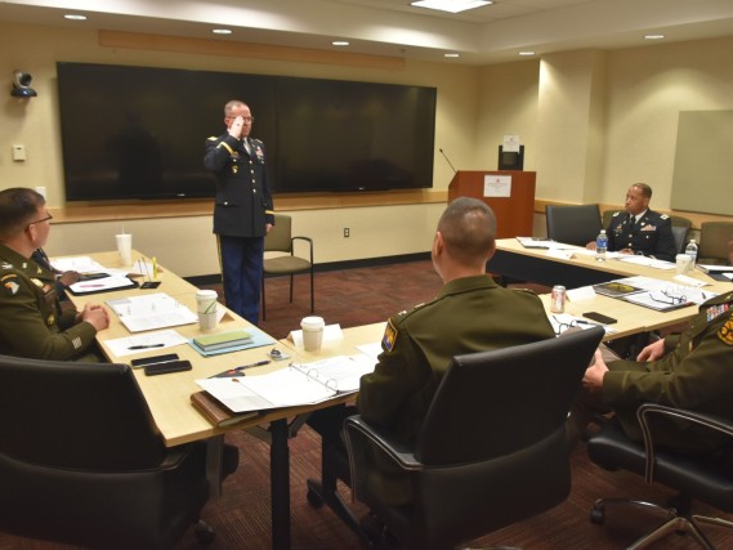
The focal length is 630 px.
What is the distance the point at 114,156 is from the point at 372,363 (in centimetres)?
424

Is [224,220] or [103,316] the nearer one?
[103,316]

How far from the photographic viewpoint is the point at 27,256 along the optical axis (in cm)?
223

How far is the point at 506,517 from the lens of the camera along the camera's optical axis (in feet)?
5.43

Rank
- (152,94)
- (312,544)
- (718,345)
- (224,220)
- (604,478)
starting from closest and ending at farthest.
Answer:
(718,345), (312,544), (604,478), (224,220), (152,94)

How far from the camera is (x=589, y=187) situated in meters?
6.41

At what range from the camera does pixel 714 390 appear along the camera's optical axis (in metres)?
1.78

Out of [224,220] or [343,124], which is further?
[343,124]

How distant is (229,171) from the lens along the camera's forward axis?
4180 millimetres

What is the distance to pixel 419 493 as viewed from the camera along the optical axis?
60.5 inches

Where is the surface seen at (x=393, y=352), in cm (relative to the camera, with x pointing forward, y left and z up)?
(153, -7, -19)

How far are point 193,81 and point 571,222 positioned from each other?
352 cm

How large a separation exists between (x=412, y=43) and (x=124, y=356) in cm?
483

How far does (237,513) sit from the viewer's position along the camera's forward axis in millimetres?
2399

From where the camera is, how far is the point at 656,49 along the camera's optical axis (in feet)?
19.3

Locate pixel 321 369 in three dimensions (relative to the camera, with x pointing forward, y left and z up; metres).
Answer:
(2.02, 0.14, -0.30)

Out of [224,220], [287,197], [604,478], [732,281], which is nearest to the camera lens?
[604,478]

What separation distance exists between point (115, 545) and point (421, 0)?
5080 mm

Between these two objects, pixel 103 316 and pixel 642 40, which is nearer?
pixel 103 316

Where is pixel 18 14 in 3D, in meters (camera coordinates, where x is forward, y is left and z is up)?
(4.75, 2.61, 1.95)

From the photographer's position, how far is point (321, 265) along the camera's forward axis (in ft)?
22.3

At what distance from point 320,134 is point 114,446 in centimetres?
532

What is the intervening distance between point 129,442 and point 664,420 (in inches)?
60.7
